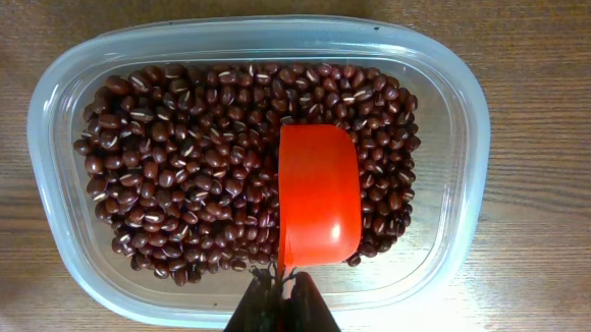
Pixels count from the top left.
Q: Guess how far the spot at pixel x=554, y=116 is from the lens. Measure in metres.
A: 0.186 metres
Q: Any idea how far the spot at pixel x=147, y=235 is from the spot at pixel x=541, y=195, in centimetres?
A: 22.1 centimetres
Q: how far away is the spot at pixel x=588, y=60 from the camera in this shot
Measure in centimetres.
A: 17.7 centimetres
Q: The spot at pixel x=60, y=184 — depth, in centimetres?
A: 11.9 centimetres
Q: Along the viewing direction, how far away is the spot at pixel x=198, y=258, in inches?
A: 5.8 inches
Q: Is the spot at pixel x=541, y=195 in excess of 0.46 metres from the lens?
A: no
